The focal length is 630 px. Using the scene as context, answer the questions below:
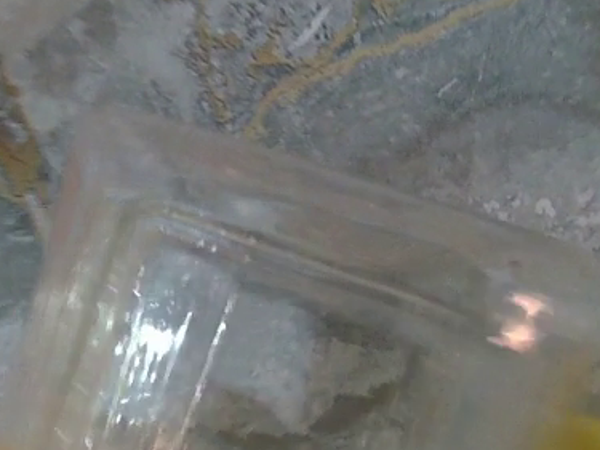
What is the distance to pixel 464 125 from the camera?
0.358 feet

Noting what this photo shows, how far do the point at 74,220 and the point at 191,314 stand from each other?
3.0cm

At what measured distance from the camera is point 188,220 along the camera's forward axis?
0.380 feet

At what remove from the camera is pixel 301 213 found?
0.113m

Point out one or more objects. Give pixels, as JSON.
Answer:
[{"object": "clear bottle", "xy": [327, 377]}]

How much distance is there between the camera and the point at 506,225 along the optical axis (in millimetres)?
108

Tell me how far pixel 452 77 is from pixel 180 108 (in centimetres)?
4.9

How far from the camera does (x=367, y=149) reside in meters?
0.111

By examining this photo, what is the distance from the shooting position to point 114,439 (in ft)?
0.389

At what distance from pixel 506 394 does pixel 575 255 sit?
0.085 ft

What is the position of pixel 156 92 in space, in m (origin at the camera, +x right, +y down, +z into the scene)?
(-0.027, -0.025, 0.116)

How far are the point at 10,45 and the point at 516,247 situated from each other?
0.338ft

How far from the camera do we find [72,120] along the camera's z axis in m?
0.119

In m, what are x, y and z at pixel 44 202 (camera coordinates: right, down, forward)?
(-0.051, -0.004, 0.120)

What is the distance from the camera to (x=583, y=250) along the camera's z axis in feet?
0.351
